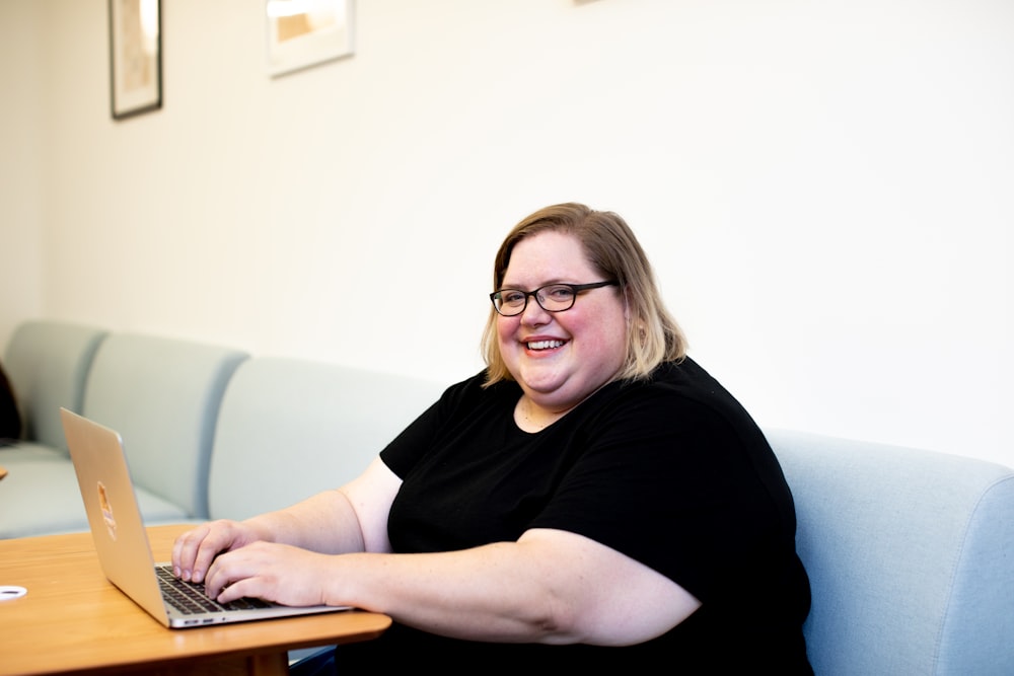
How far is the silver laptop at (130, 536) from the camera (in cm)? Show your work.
Endpoints: (61, 410), (329, 612)
Real span ≈ 39.2 cm
Span in the image = √((329 − 61)² + (612 − 410)²) = 336 px
Focal length ≈ 1020 px
Depth = focal length × real span / span in the image = 1020 × 39.2 / 336 = 119.0 cm
